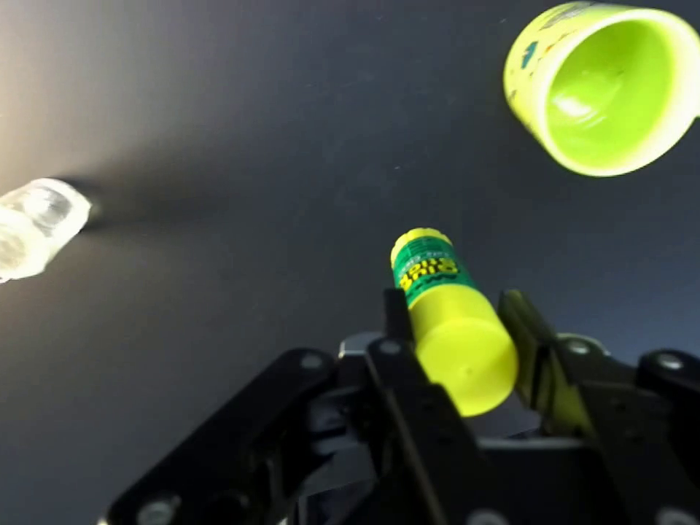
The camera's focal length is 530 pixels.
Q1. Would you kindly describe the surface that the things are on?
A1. The things are on a plain, dark surface.

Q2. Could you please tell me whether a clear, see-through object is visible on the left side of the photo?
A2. Yes, there is one.

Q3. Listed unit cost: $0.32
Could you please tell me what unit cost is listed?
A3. The listed unit cost is $0.32.

Q4. Along the viewing direction, how far away is the mug located at (533, 84)? In centimeters, please. No need to be exact. Format: JSON
A4. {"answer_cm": 29}

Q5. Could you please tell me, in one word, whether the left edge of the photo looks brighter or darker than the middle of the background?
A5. Brighter

